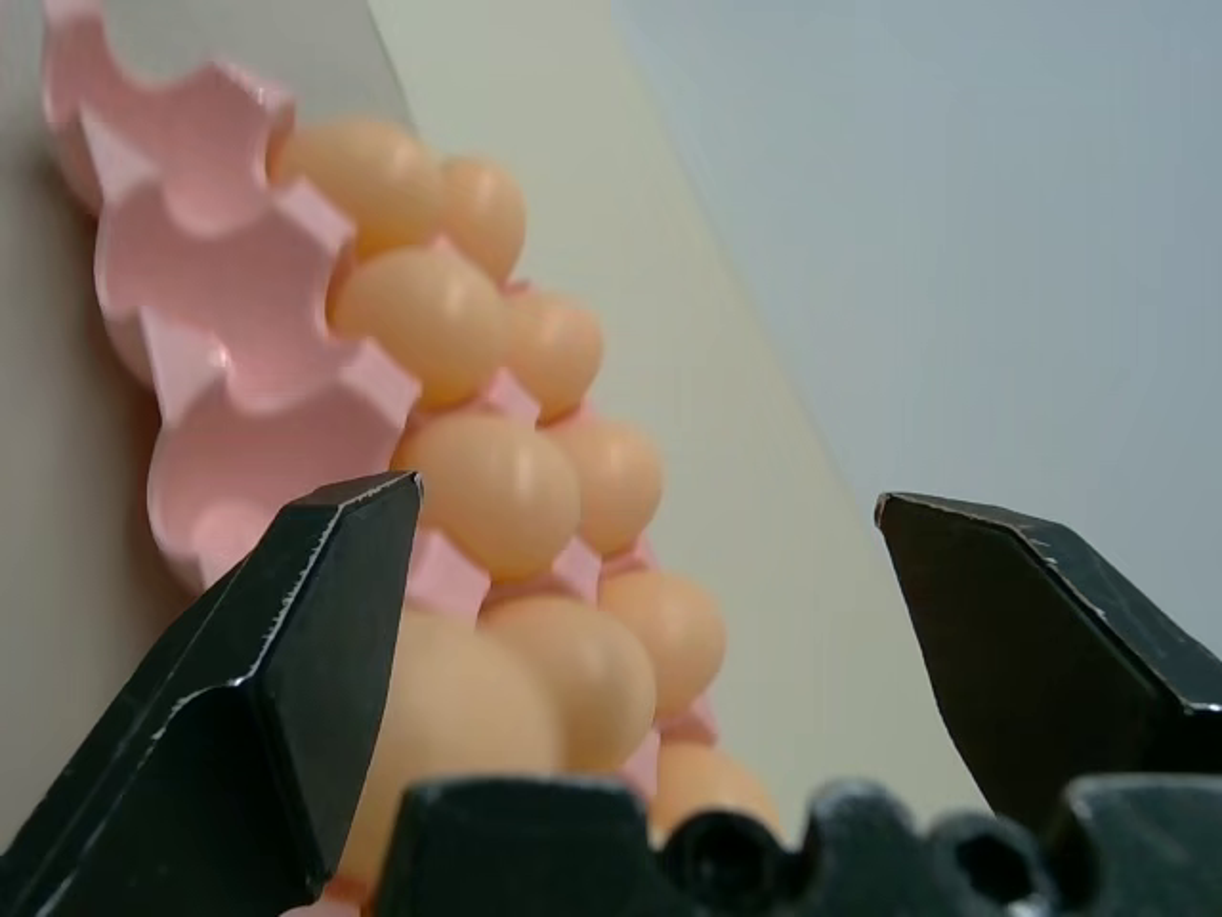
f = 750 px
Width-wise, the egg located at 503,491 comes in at 4.0 cm.
